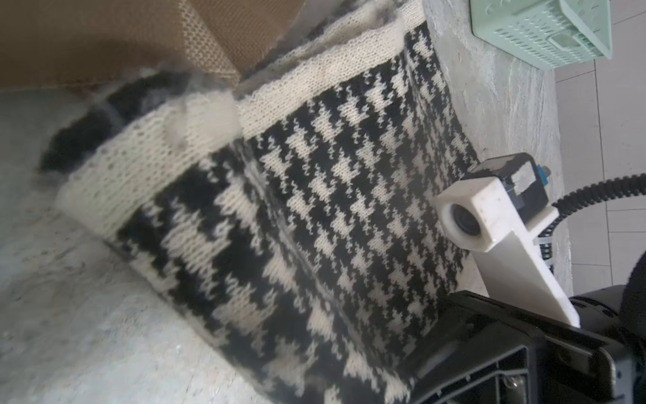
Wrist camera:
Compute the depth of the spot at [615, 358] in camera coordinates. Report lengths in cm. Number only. 12.3
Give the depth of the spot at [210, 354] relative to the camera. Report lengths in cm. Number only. 14.9
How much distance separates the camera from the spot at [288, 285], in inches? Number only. 4.4
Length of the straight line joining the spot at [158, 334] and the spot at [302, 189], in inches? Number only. 3.5
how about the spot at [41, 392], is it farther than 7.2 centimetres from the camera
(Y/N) Y
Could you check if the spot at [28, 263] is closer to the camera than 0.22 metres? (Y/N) Y
